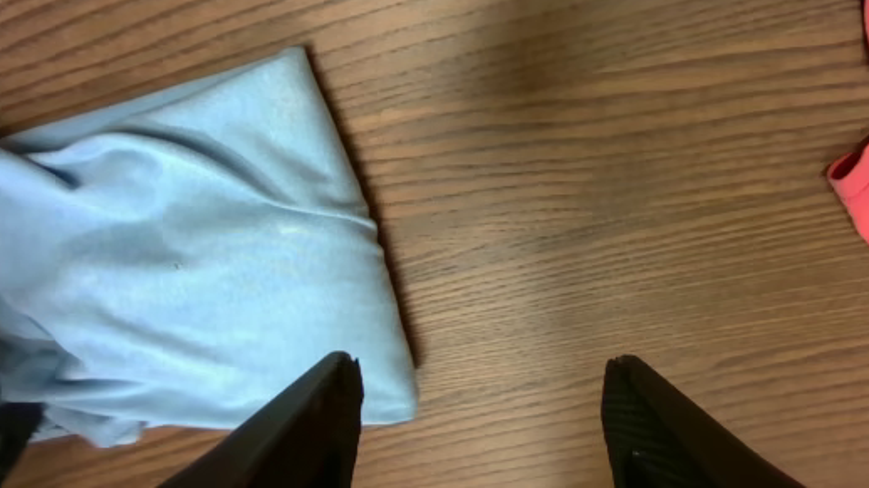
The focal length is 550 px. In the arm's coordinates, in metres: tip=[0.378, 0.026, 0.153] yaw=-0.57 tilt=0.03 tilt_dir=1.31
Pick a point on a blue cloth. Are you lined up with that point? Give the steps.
Blue cloth: at (166, 255)
Where the gripper would land: (485, 121)
Offset right in the image ≈ -0.146 m
Offset up in the image ≈ -0.058 m
Image right, in the arm's axes = (cos(yaw), sin(yaw)) = (cos(-0.57), sin(-0.57)) = (0.842, -0.540)
Image up, in the arm's axes = (-sin(yaw), cos(yaw)) = (0.540, 0.842)
Move = offset right × image right + offset up × image up = -0.146 × (0.842, -0.540) + (-0.058) × (0.540, 0.842) = (-0.154, 0.030) m
Target = tip + move = (0.378, 0.026) + (-0.154, 0.030) = (0.224, 0.056) m
Distance to move = √((-0.154)² + 0.030²) = 0.157 m
Lined up (within 0.02 m)? 0.157 ≥ 0.02, so no
